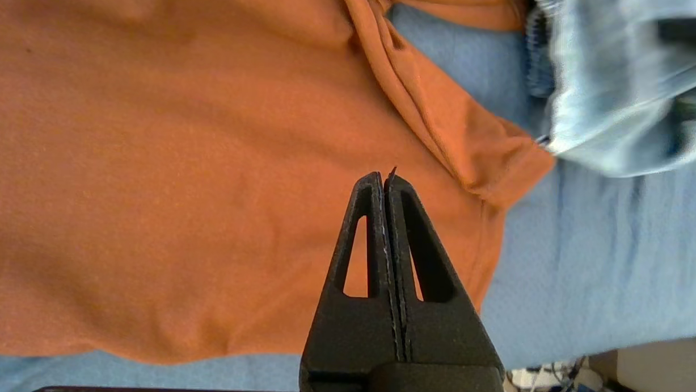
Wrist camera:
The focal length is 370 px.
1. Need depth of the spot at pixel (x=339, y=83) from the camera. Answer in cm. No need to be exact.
About 24cm from the camera.
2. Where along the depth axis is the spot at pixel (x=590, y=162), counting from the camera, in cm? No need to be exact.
Around 32cm.
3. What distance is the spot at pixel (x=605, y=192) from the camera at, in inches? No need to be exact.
Roughly 14in from the viewpoint.
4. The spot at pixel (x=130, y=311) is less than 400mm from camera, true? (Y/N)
Y
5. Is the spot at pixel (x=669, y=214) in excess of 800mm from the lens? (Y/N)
N
